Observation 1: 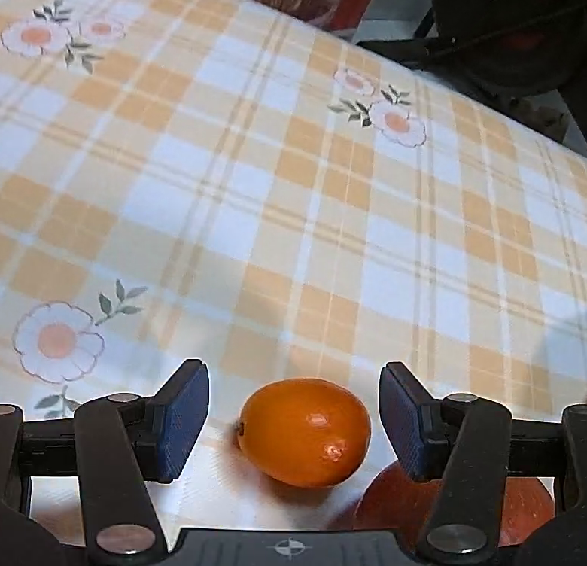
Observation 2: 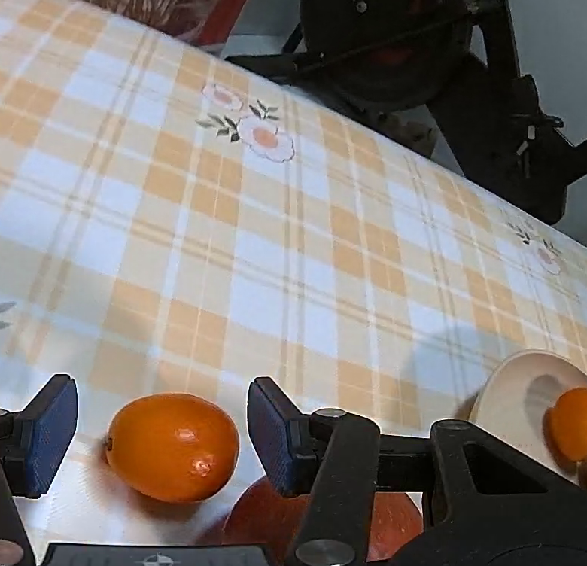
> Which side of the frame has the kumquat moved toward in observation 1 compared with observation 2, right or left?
right
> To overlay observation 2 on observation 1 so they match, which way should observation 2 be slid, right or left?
right
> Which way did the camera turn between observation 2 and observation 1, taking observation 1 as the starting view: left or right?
right
